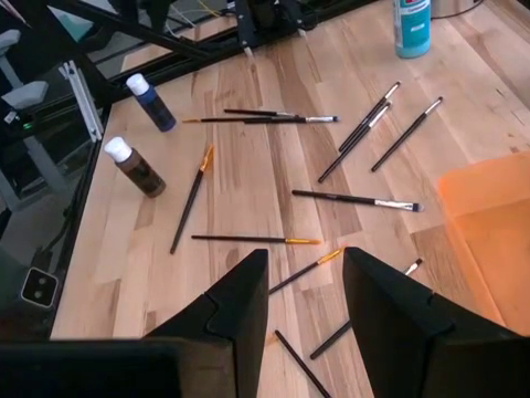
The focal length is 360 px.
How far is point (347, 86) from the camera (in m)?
0.53
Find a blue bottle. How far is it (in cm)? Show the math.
Location: (151, 102)
Opposite edges: (131, 75), (170, 129)
Size in pixels = sqrt((170 - 131)^2 + (129 - 75)^2) = 67 px
True size: about 10.2 cm
Depth = focal length * true size / size in pixels = 360 * 10.2 / 67 = 54.8 cm
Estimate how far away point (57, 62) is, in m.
0.65
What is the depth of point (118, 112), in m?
0.71
